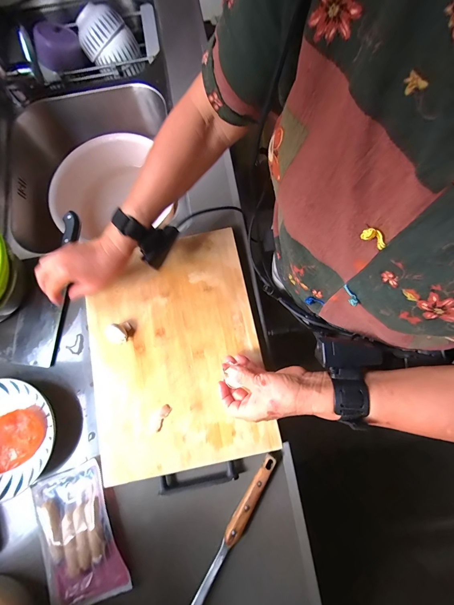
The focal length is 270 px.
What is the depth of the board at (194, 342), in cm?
45.0
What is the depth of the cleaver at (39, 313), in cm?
50.4
